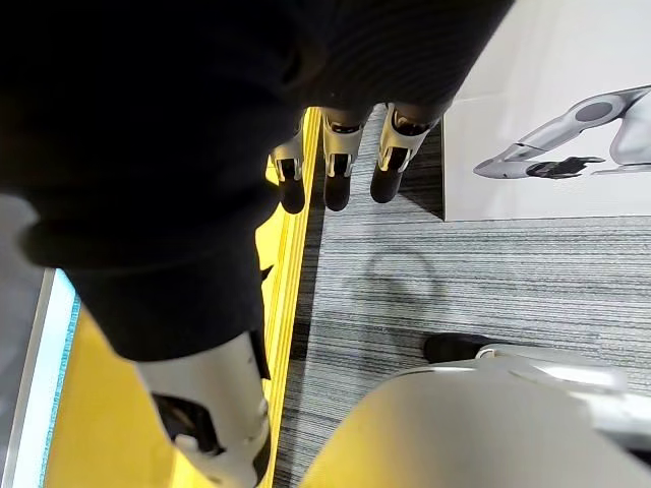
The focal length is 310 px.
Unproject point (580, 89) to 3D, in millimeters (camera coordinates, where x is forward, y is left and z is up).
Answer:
(245, -217, 137)

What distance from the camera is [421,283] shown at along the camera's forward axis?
56.1cm

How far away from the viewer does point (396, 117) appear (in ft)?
0.359

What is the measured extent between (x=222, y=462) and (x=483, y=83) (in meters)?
0.312

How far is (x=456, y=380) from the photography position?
11.3cm

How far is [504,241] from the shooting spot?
1.708 feet

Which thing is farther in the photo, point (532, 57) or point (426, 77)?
point (532, 57)

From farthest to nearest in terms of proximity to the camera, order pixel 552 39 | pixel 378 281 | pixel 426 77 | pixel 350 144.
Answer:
pixel 378 281 > pixel 552 39 > pixel 350 144 > pixel 426 77

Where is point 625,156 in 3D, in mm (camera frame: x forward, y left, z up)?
(312, -325, 106)

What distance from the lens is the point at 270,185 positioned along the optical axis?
0.064m

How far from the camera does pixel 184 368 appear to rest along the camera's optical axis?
0.065 metres

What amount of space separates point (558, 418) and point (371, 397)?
0.072 meters

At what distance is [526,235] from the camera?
1.669 ft

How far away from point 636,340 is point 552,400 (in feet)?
1.510

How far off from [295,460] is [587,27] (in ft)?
2.355

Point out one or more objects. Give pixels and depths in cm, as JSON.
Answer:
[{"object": "grey floor", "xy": [508, 275], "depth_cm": 50.8}]

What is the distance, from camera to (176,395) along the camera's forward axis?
0.068 metres

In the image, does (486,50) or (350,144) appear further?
(486,50)
